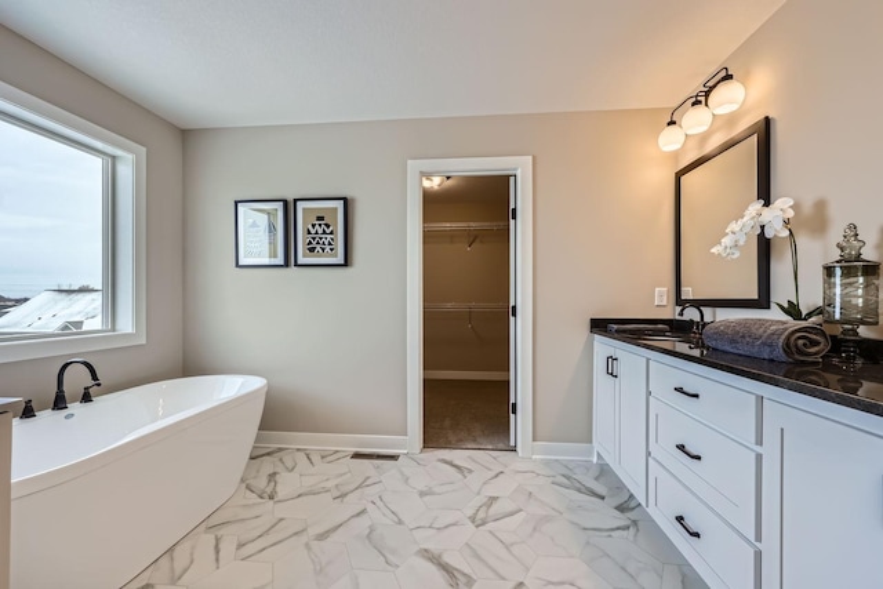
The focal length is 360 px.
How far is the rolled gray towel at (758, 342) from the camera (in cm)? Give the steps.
Edge pixels: (702, 335), (830, 344)
Physical span ~ 39.7 cm
Span in the image = sqrt((830 - 702)**2 + (344 - 335)**2) = 128 px
Distance = focal length * physical span / span in the image = 360 * 39.7 / 128 = 111.7 cm
